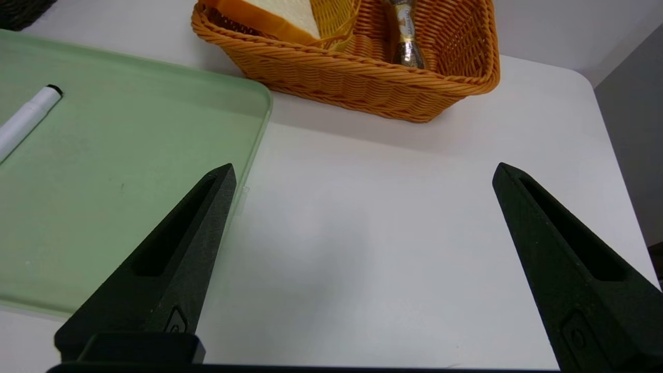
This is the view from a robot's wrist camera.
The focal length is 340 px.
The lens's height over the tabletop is 28.1cm.
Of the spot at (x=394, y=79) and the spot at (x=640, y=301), the spot at (x=640, y=301) is higher.
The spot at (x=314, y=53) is 8.7cm above the tabletop.
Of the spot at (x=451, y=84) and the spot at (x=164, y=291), the spot at (x=451, y=84) is lower.
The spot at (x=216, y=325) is 0.0cm above the tabletop.
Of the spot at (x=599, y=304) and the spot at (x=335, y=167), the spot at (x=335, y=167) is lower.
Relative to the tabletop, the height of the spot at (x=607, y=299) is 22.0cm.
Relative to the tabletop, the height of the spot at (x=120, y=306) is 20.9cm.
